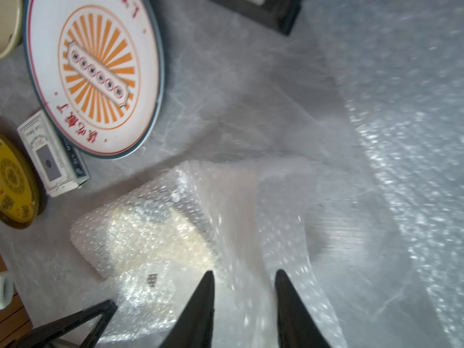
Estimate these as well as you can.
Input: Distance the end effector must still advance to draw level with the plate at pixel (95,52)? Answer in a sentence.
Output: Moving straight along its axis, the tool tip reaches the level of the plate at pixel (95,52) after 17.6 centimeters.
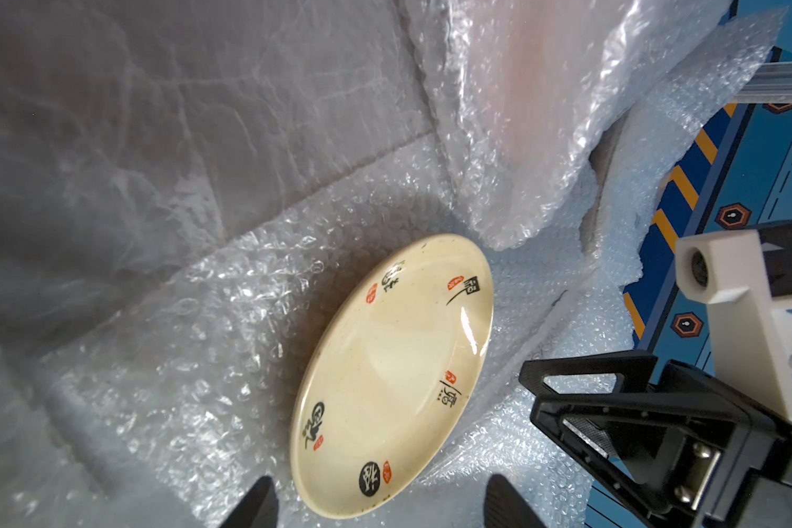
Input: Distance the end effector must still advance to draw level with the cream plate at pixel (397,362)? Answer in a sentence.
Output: Moving straight along its axis, the tool tip reaches the level of the cream plate at pixel (397,362) after 10.7 centimeters.
